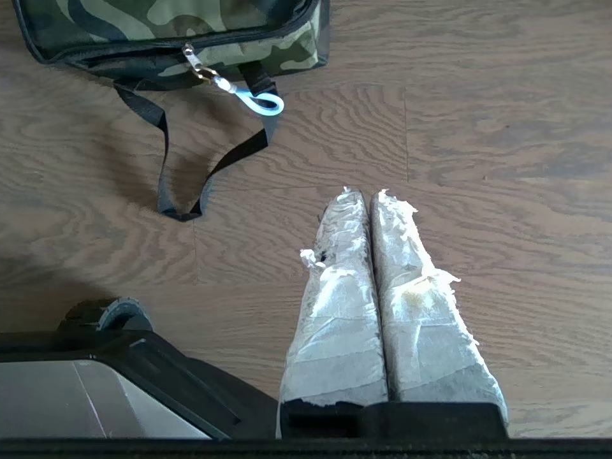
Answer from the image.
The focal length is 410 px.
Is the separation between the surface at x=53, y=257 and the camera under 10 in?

Nope.

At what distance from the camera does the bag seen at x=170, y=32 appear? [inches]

About 16.3 in.

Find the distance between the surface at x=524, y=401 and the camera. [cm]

About 55.0 cm.

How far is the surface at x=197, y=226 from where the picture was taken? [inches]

About 23.5 in.

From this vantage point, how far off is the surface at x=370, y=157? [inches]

About 21.9 in.

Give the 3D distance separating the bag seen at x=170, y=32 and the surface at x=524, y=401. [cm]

About 63.2 cm.

